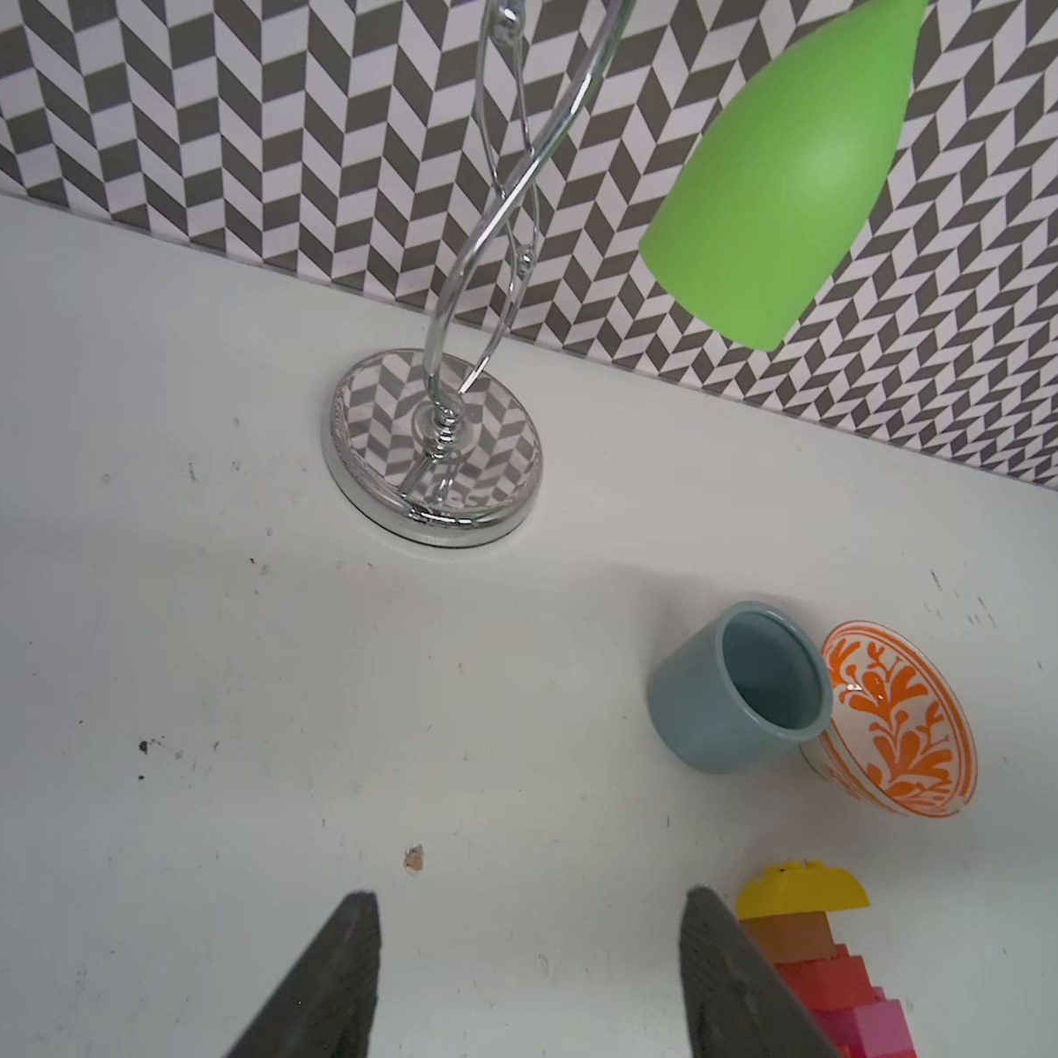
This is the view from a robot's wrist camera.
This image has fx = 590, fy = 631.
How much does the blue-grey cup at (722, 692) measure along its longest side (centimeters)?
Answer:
9.7
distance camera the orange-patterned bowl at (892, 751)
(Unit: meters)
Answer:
0.394
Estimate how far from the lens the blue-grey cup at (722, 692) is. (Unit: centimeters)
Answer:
30.6
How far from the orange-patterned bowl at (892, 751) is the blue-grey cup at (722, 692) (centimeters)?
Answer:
17.8
